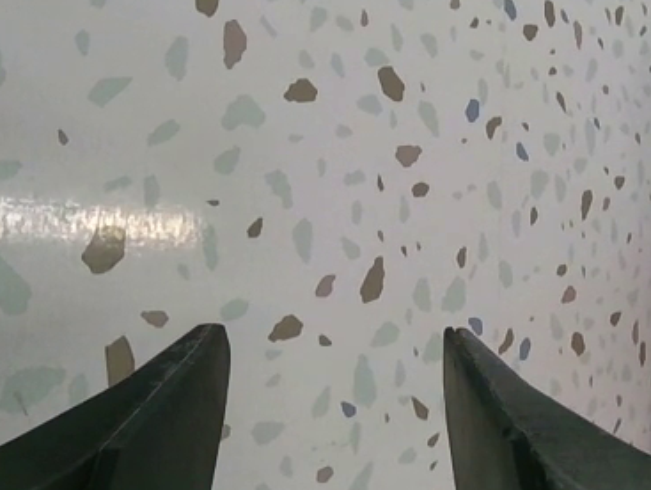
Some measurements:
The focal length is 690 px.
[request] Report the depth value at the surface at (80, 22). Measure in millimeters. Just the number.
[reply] 249
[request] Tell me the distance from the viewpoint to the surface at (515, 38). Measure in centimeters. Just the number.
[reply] 43.3
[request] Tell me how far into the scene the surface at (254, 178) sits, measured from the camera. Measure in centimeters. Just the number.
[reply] 30.0
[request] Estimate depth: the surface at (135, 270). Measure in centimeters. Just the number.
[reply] 26.4
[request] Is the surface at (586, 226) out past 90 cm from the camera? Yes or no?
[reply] No
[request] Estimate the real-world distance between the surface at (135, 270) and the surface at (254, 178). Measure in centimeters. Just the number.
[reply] 6.6
